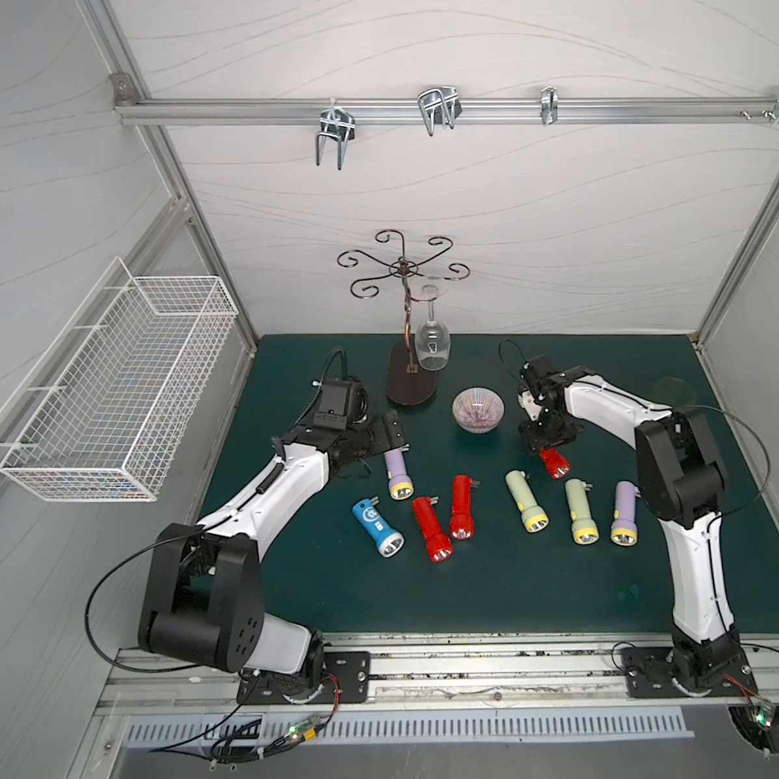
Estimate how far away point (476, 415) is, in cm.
106.9
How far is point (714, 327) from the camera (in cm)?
121.7
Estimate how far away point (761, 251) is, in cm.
104.5
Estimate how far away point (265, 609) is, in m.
0.478
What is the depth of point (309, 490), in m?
0.590
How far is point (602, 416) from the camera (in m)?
0.697
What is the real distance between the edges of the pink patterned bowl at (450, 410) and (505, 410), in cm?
12.1
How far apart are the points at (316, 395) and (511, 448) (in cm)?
49.5
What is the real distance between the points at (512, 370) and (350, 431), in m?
0.550
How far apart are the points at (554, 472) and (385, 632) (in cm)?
43.4
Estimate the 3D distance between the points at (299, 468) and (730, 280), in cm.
104.5
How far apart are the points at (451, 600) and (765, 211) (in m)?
0.996
